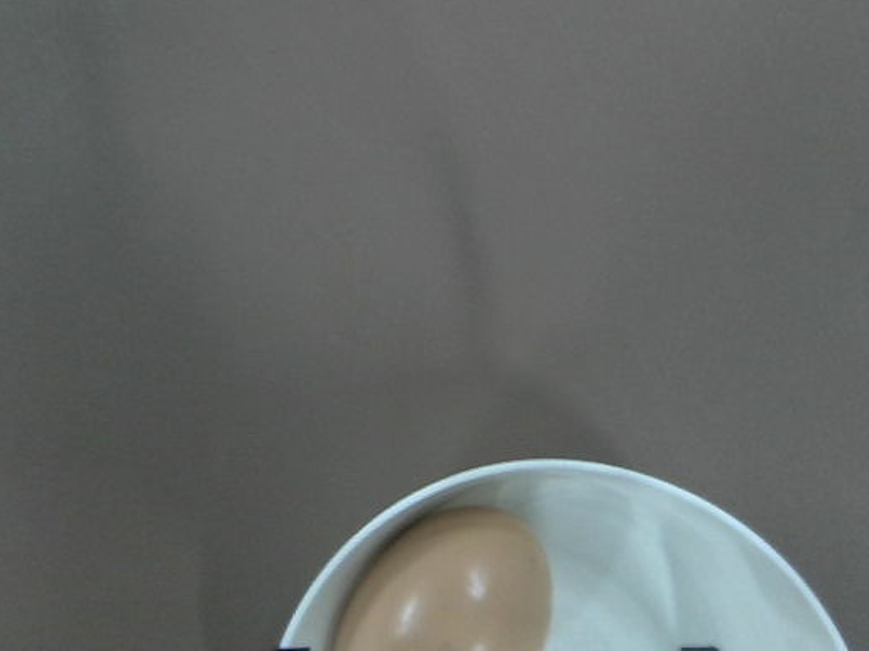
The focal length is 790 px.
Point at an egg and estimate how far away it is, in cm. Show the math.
Position in the image: (448, 584)
Opposite edges: (362, 579), (550, 579)
Span in pixels = 550 - 362 = 188 px
Physical span ~ 4.1 cm
Distance from the camera = focal length * physical span / span in pixels = 790 * 4.1 / 188 = 17.2 cm
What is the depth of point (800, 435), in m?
0.200
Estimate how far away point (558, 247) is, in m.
0.210
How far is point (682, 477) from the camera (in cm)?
20.2
